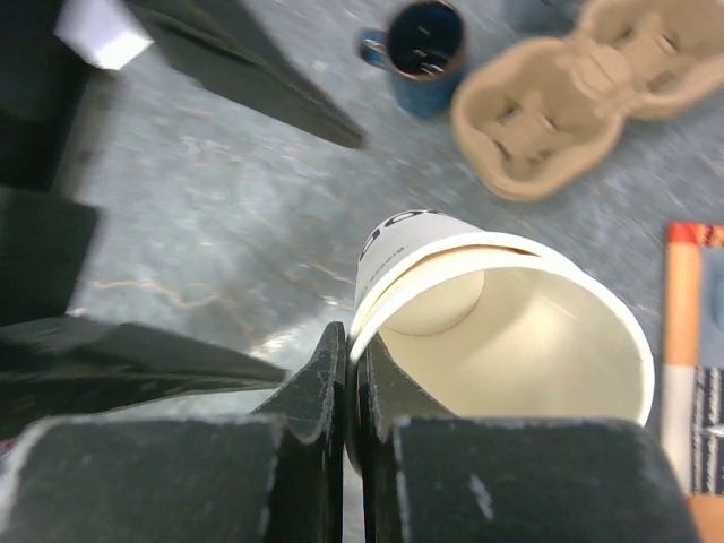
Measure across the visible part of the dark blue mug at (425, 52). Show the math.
True size ≈ 6.6 cm
Opposite edges: (390, 82), (463, 22)
Size in the image = √((463 − 390)² + (82 − 22)²) = 94 px
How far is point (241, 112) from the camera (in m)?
0.433
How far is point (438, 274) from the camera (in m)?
0.109
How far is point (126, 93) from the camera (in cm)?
46.1
